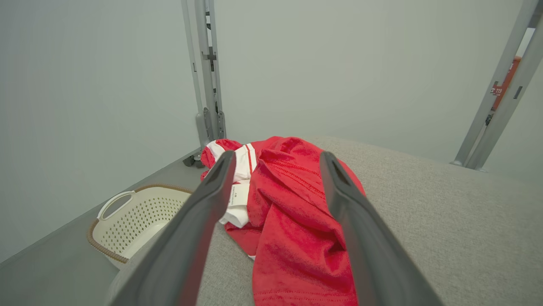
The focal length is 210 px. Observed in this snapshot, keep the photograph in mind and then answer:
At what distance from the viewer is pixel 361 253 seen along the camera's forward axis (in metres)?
0.06

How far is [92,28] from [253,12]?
1.675 ft

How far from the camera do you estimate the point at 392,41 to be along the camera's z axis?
0.62 metres

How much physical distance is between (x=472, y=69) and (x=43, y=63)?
1120 mm

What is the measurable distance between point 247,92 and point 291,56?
25.8cm

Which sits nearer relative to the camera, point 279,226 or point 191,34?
point 279,226

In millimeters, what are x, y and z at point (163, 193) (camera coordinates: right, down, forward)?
(-356, 155, 682)

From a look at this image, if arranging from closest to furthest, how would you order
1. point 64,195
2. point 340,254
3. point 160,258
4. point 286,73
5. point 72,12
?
1. point 160,258
2. point 340,254
3. point 72,12
4. point 64,195
5. point 286,73

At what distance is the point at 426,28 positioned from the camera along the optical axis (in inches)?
22.55

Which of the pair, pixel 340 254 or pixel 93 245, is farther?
pixel 93 245

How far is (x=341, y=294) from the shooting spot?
0.19 metres

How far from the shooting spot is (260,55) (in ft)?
2.73

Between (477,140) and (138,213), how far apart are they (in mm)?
1095

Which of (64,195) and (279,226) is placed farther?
(64,195)

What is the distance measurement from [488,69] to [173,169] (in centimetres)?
120.7

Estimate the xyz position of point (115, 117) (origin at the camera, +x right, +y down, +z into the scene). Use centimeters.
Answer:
(-49.3, -9.0, 64.9)

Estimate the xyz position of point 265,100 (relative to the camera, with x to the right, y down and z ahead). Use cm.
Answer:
(-2.4, -20.2, 91.0)

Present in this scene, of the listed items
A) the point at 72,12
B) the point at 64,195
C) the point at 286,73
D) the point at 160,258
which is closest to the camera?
the point at 160,258

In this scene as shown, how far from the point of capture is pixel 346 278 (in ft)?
0.62

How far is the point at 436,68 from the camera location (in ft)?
1.97

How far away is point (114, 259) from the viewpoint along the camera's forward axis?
461 mm

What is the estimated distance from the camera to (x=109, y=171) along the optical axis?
26.34 inches

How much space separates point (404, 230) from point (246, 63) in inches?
31.99
